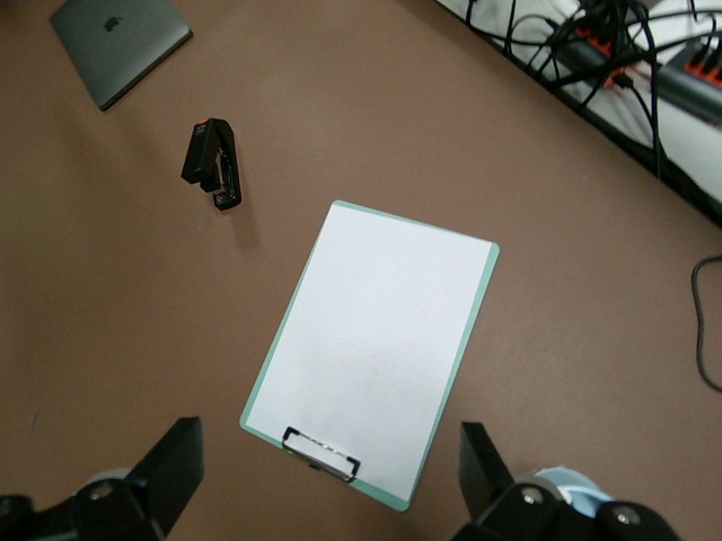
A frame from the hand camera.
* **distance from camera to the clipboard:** 0.506 m.
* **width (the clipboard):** 0.220 m.
